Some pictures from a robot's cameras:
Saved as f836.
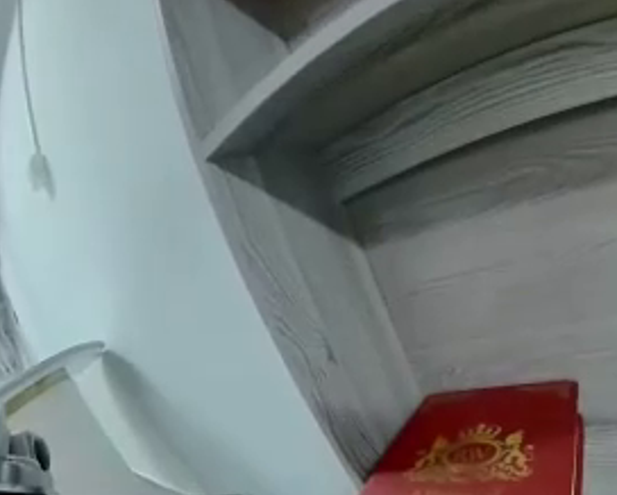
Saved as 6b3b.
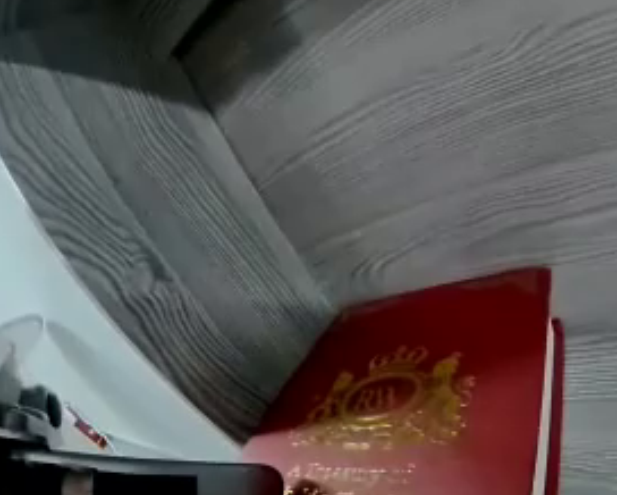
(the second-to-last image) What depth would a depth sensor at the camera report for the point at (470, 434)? 22.5 centimetres, roughly.
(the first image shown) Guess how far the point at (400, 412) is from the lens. It's roughly 30.7 centimetres from the lens.
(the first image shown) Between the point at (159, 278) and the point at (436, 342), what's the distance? I get 54.6 centimetres.
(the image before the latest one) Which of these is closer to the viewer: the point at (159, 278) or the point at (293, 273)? Should be the point at (293, 273).
